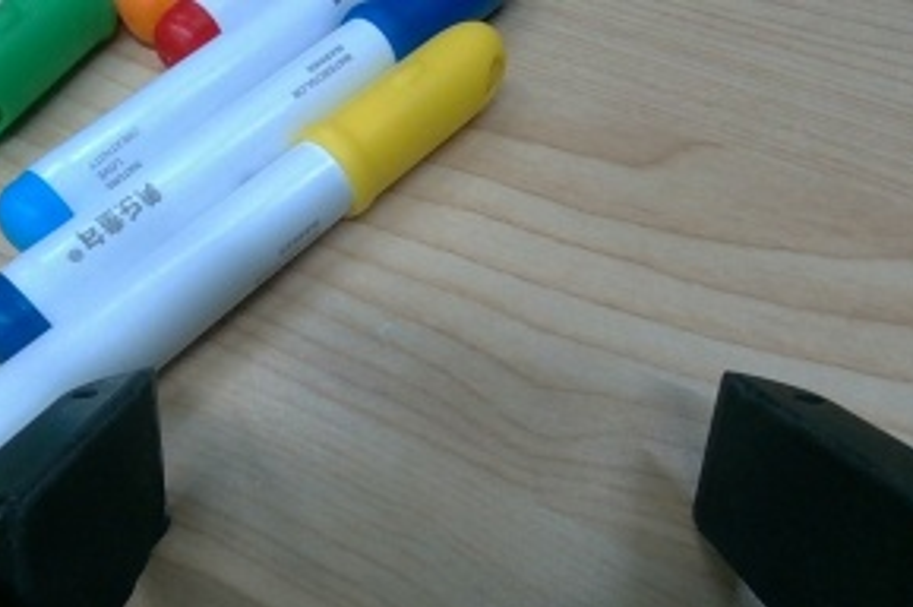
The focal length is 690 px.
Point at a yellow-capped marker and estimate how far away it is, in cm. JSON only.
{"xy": [178, 286], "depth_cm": 10.6}
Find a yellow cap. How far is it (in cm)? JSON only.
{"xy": [399, 118], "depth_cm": 12.1}
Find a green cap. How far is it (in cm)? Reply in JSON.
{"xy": [17, 52], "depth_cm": 13.1}
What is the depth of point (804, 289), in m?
0.120
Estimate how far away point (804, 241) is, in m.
0.125
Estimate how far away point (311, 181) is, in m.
0.115
